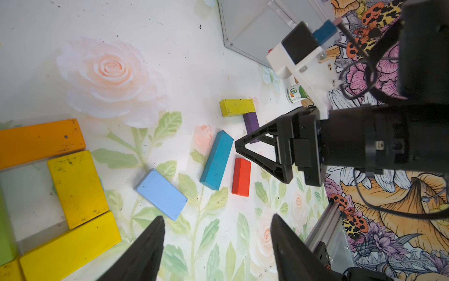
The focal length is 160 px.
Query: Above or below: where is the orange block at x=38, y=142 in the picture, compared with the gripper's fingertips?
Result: above
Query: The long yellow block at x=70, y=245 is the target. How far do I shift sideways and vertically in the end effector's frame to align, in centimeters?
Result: 12.7 to the left, 5.0 down
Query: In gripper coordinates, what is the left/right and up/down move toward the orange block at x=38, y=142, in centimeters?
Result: 15.5 to the left, 2.3 up
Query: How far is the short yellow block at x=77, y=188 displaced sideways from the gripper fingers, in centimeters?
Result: 13.0 to the left
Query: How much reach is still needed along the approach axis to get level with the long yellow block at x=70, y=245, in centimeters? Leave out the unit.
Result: 1.8
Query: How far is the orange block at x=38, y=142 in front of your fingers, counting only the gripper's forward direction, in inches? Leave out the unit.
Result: 2.2
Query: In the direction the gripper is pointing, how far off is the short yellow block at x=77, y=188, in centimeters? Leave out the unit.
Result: 4.6
